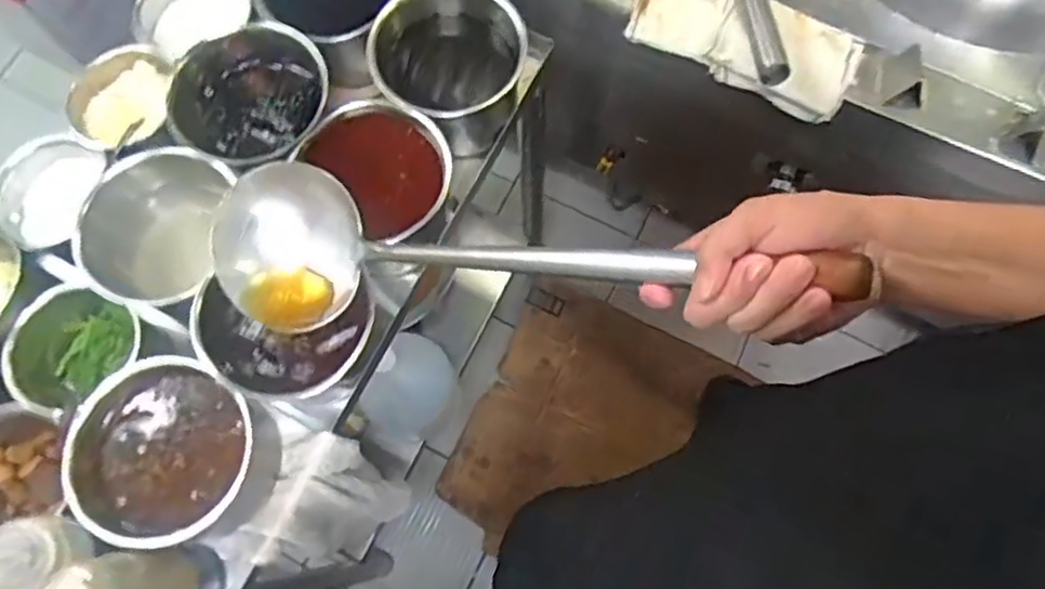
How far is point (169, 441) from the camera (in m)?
0.607
